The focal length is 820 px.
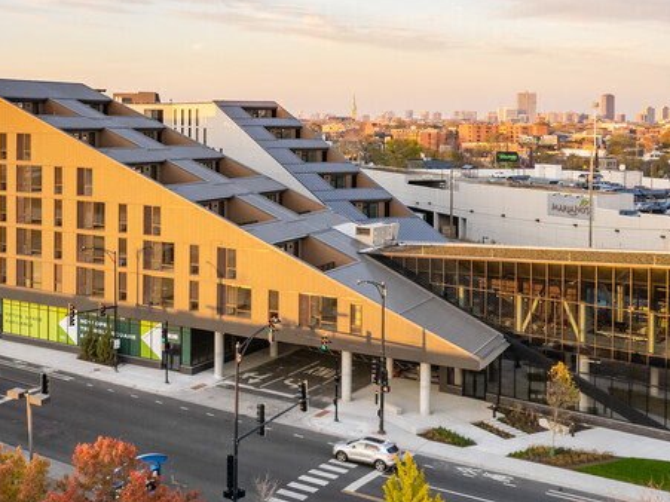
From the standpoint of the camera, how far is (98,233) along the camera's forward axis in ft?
213

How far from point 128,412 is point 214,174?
1042 inches

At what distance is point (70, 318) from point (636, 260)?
36958mm

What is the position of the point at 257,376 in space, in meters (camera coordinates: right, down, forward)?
(-5.83, 9.28, 61.60)

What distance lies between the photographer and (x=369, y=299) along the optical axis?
55.4 m

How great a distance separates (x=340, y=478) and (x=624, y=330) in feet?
70.0

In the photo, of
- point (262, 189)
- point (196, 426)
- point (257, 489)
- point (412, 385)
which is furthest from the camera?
point (262, 189)

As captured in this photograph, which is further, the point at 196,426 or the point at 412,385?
the point at 412,385

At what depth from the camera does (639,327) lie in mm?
53627

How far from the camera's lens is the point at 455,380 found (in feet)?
196

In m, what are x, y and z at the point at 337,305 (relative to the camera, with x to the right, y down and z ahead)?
(0.09, 3.63, 56.44)

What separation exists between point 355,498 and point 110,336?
1147 inches

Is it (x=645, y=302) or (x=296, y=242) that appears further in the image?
(x=296, y=242)

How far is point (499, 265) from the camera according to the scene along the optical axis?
58774 mm

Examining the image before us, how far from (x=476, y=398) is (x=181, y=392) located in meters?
20.2

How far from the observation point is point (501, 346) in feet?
187

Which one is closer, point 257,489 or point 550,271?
point 257,489

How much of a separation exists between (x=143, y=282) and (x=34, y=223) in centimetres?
1258

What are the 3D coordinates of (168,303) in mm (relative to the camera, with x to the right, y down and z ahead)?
(-12778, 4048, 62378)

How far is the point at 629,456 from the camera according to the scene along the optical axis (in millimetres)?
49396

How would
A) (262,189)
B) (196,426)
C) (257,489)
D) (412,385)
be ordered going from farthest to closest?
(262,189), (412,385), (196,426), (257,489)

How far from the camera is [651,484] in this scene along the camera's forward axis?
4290 cm

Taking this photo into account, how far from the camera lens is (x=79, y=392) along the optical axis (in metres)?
56.5
